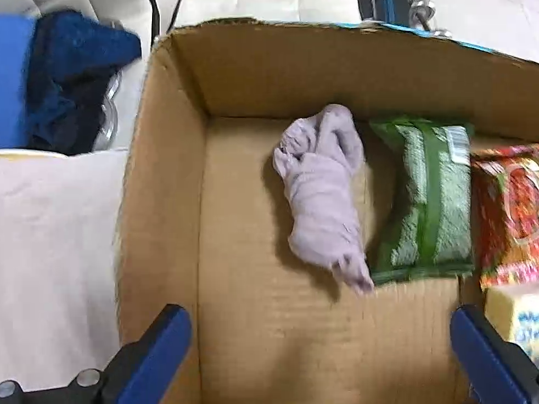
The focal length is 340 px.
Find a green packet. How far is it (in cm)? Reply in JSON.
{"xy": [422, 198], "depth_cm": 20.2}
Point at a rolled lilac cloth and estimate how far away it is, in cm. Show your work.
Pixel: (325, 194)
Edges: (315, 114), (326, 269)
Size in the image = √((326 - 315)² + (269 - 114)²) = 155 px
True size ≈ 9.5 cm
Depth = focal length · true size / size in the image = 340 · 9.5 / 155 = 20.8 cm
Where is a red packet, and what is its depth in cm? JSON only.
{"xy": [514, 211], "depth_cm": 21.7}
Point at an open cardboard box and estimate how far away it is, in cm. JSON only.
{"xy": [163, 188], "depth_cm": 15.9}
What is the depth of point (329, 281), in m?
0.230
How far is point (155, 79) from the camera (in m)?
0.137
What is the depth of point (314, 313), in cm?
22.5
